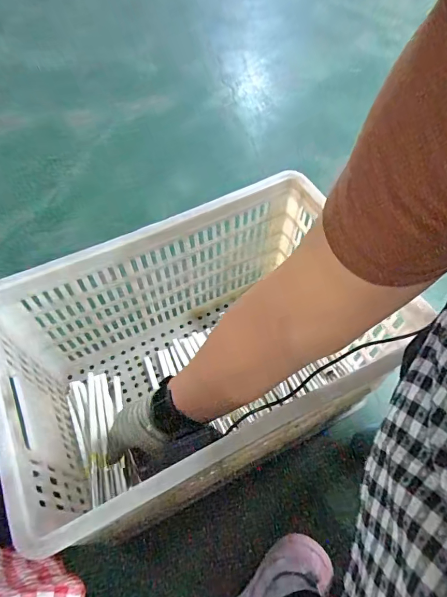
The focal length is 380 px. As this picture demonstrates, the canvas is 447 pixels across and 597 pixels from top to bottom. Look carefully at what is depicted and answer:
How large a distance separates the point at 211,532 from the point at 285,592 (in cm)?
15.1

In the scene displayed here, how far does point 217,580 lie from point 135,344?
1.210 feet

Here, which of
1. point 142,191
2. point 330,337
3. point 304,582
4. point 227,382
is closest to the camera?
point 330,337

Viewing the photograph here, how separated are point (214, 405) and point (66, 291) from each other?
0.253m

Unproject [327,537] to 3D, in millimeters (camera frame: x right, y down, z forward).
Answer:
(141, 326, 537)

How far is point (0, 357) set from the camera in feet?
1.400

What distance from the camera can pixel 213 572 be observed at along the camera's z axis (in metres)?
0.527

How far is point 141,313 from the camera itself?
0.643 m

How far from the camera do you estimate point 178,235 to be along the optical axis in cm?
52.2

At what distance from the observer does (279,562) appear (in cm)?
47.8

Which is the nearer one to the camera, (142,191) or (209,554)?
(209,554)

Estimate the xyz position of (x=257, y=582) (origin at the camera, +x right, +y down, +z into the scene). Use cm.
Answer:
(4.1, 34.3, 47.1)

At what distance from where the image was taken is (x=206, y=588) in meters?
0.513

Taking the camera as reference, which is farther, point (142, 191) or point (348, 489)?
point (142, 191)

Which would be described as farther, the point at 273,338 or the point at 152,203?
the point at 152,203

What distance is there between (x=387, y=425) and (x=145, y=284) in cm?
37.9

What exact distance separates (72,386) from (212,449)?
1.147ft

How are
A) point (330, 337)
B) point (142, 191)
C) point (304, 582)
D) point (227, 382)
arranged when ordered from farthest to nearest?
1. point (142, 191)
2. point (304, 582)
3. point (227, 382)
4. point (330, 337)

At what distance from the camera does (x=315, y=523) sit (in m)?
0.551

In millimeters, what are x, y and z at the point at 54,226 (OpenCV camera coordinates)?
(-402, -170, 897)

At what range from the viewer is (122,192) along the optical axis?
1018mm

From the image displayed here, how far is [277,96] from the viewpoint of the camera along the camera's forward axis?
1200 millimetres

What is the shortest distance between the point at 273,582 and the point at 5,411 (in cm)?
35.9
